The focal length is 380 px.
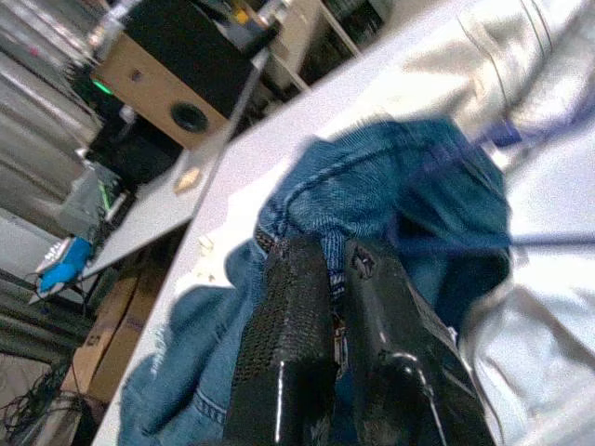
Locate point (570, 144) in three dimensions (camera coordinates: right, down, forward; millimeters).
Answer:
(207, -61, 287)

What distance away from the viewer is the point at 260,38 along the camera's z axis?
1.087m

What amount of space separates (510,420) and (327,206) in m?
0.193

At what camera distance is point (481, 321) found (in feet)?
0.773

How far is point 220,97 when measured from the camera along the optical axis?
96.6 centimetres

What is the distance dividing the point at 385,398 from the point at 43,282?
1513 mm

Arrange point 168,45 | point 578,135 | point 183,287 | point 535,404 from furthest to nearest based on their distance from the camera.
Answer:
point 168,45 > point 183,287 > point 578,135 > point 535,404

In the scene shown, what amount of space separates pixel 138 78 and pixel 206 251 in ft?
1.921

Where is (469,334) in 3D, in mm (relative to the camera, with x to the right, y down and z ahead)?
(107, 70, 238)

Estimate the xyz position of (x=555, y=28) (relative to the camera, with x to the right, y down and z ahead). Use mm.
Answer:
(190, -145, 278)

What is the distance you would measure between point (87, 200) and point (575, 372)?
137.9 cm

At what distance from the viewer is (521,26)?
289mm

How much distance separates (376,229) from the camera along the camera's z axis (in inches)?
4.01

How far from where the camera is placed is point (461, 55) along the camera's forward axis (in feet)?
1.059

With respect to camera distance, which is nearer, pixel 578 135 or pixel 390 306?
pixel 390 306

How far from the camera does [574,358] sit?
202 mm

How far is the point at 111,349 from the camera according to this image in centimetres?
114.6

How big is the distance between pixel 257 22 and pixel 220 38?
16.9cm

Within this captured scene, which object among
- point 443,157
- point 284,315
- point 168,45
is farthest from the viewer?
point 168,45

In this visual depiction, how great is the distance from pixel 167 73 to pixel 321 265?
36.99 inches

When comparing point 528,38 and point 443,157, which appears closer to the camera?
point 443,157

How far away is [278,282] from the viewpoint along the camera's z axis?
7.3 cm

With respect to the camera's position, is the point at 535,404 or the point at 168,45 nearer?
the point at 535,404
